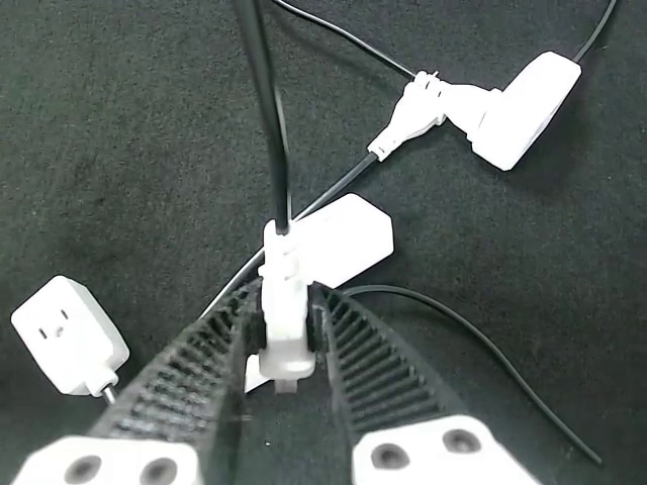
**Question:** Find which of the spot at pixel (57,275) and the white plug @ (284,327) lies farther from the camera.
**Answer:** The spot at pixel (57,275)

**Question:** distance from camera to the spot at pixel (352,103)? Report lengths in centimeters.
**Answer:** Roughly 23.3 cm

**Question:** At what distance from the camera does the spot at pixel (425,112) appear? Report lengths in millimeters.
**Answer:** Roughly 212 mm

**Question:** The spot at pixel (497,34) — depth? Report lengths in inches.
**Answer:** Roughly 9.3 in

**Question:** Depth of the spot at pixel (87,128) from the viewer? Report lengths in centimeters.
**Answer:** Roughly 24.6 cm

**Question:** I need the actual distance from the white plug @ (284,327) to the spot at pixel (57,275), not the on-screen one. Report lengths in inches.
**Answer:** Roughly 6.0 in

